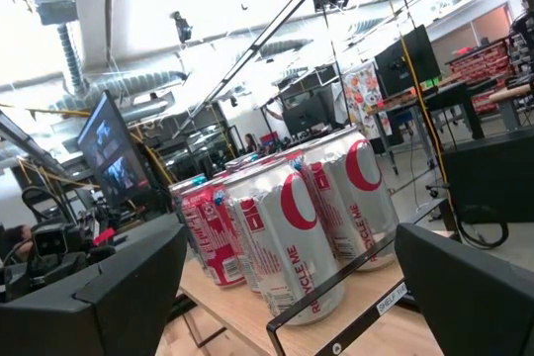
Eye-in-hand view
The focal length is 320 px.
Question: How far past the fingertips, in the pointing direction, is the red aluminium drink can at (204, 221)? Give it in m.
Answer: about 0.225m

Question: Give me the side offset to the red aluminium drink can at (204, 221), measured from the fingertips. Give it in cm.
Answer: left by 7.9cm

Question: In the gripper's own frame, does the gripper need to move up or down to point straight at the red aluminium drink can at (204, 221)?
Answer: down

